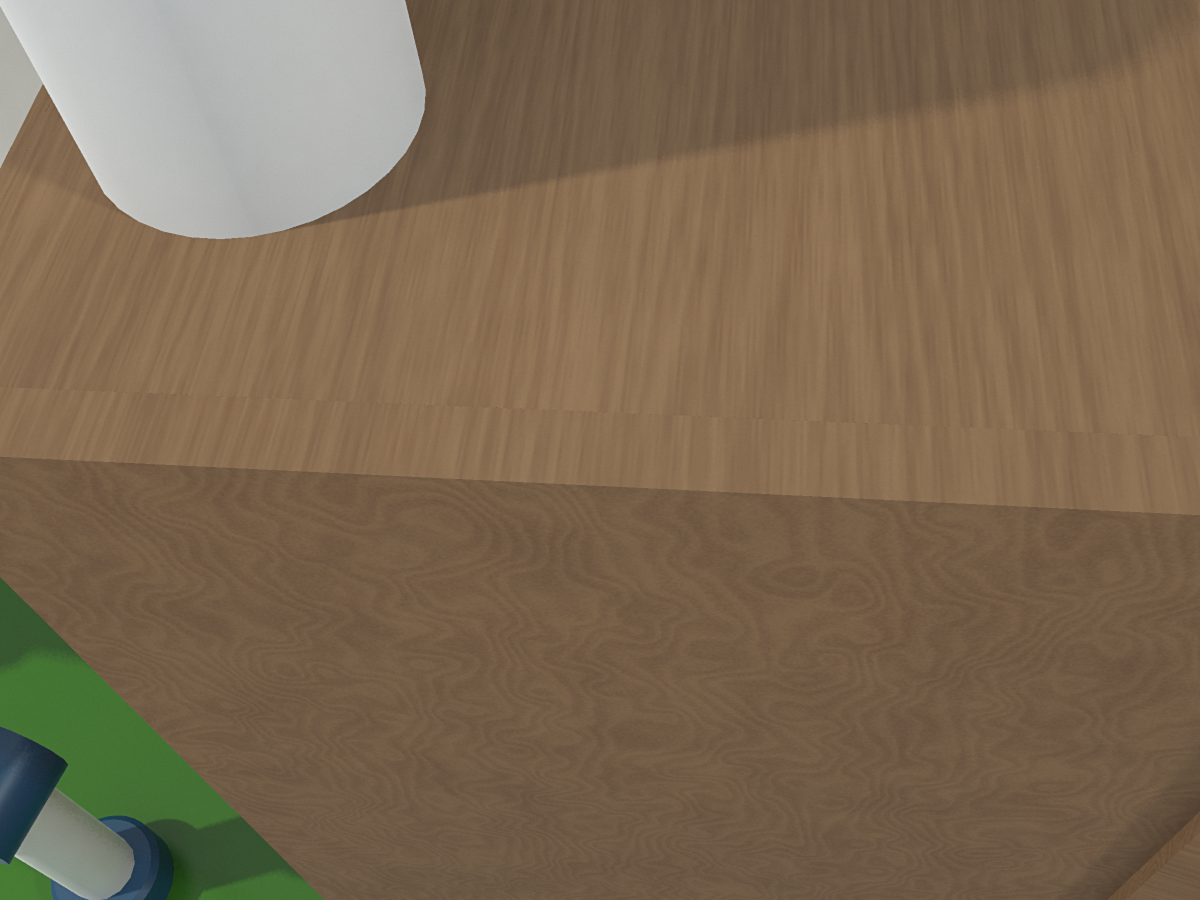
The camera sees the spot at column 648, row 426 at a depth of 22.3 cm.
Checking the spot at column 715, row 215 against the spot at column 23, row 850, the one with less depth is the spot at column 715, row 215.
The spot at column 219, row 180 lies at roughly 24.3 cm from the camera.
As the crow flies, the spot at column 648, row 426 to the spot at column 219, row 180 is 9.7 cm.
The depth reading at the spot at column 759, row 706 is 29.2 cm.
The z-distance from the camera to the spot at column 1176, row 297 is 23.1 cm.
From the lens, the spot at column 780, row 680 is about 27.9 cm away.
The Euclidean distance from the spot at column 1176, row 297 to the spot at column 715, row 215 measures 8.7 cm.
